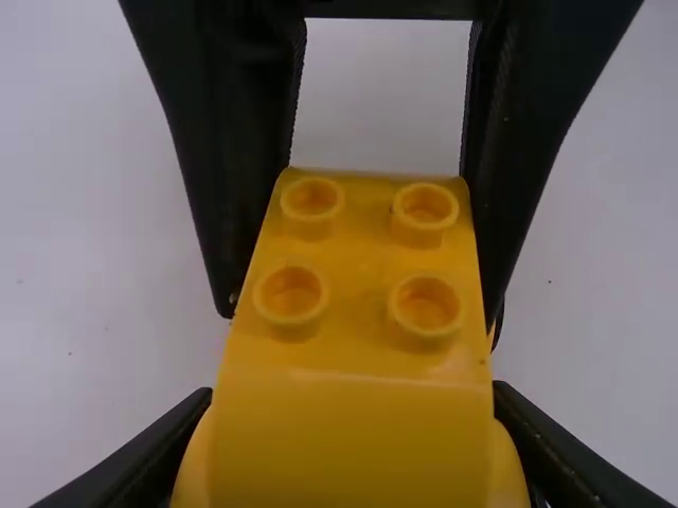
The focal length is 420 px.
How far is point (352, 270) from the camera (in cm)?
6.5
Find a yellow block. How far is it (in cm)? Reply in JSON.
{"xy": [352, 402], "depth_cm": 5.5}
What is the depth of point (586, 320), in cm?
11.7
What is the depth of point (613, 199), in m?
0.147
